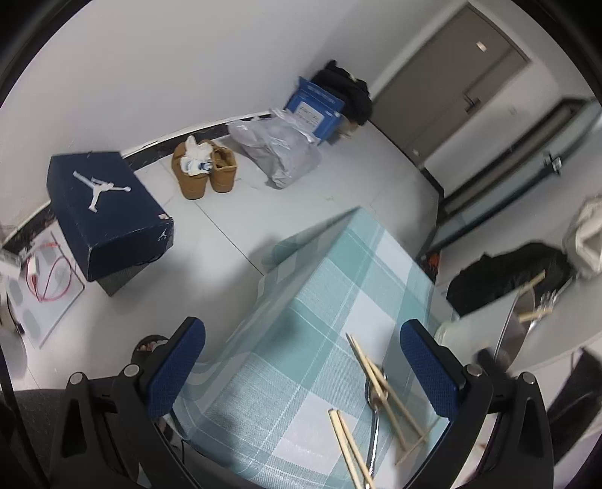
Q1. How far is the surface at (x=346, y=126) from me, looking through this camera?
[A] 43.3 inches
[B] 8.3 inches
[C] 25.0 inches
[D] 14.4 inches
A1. A

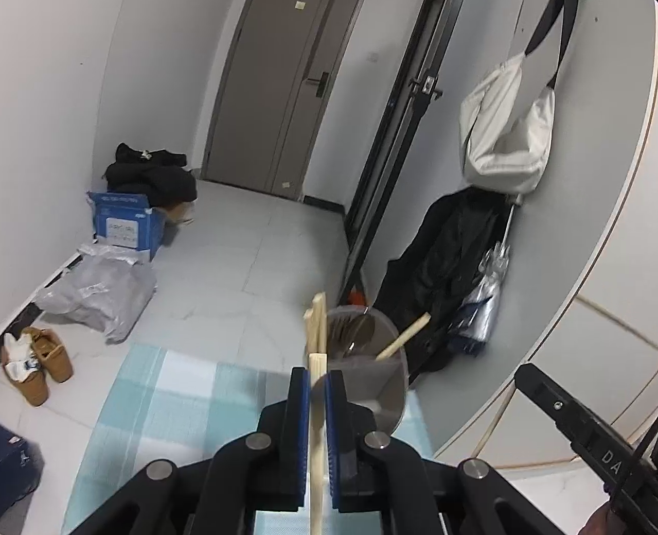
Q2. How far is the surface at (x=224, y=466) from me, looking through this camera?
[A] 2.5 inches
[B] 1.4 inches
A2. A

